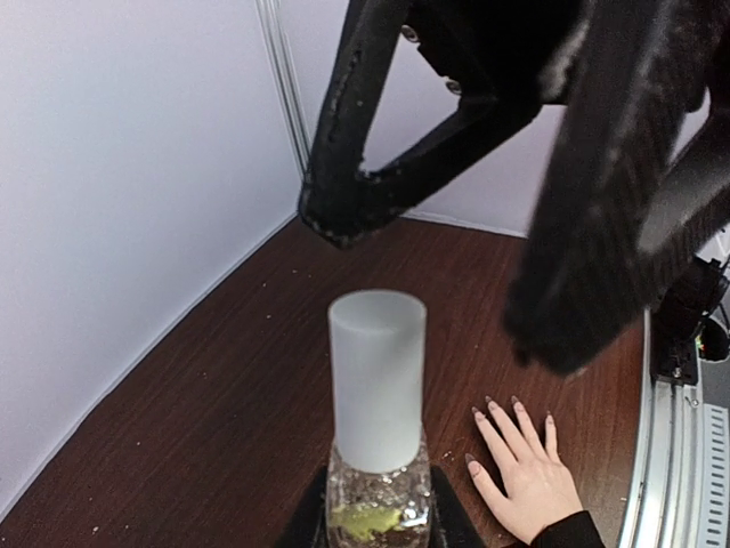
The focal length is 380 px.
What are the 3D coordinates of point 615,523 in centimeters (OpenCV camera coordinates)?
(23.6, 23.3, 27.6)

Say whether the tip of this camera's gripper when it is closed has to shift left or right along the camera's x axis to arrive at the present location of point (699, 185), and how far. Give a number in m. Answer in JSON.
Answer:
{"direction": "right", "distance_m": 0.042}

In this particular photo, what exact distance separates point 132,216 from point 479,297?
0.562 metres

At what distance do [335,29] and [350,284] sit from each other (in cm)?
49.3

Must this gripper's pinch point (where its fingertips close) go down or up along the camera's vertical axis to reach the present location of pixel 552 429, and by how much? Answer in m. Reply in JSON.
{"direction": "down", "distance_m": 0.100}

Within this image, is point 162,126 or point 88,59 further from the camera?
point 162,126

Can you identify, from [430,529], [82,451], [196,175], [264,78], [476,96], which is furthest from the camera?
[264,78]

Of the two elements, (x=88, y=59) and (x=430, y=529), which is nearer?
(x=430, y=529)

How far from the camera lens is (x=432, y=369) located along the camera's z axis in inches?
18.48

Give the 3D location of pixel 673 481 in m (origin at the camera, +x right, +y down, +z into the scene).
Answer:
(0.317, 0.207, 0.285)

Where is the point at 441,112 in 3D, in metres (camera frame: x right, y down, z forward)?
(0.119, -0.308, 0.629)

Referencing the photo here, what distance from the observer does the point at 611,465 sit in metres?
0.323

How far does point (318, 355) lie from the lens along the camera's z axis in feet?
1.694

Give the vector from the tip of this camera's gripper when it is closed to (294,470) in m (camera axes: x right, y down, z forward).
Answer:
(-0.090, 0.153, 0.294)

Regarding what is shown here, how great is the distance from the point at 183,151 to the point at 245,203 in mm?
182

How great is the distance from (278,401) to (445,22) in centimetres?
46.3

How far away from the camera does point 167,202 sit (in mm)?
583

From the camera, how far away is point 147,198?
0.548m

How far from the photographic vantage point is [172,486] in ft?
1.244

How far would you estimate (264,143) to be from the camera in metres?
0.745

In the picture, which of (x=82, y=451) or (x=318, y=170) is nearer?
(x=318, y=170)

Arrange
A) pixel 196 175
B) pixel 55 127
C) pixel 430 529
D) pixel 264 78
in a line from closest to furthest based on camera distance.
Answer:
1. pixel 430 529
2. pixel 55 127
3. pixel 196 175
4. pixel 264 78

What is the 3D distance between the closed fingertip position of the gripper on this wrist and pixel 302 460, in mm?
345

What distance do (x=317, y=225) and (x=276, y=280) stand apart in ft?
2.009

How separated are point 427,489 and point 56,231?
600 millimetres

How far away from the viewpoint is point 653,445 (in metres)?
0.323

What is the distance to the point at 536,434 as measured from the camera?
360mm
